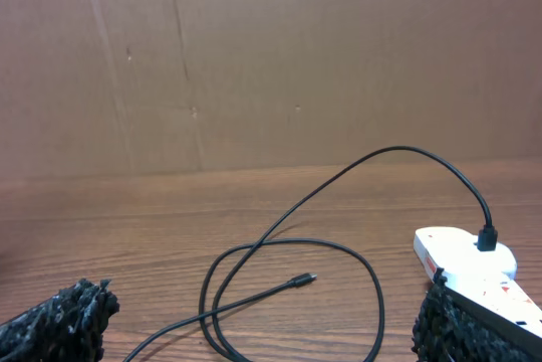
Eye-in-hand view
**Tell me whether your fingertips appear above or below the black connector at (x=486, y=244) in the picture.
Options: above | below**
below

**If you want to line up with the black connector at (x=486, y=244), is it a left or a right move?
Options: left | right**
right

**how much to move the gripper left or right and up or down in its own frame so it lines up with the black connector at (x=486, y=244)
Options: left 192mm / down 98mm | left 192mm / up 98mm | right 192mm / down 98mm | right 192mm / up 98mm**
right 192mm / down 98mm

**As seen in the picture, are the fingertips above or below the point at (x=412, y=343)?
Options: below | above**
above

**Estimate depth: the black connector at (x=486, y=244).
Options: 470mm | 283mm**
283mm

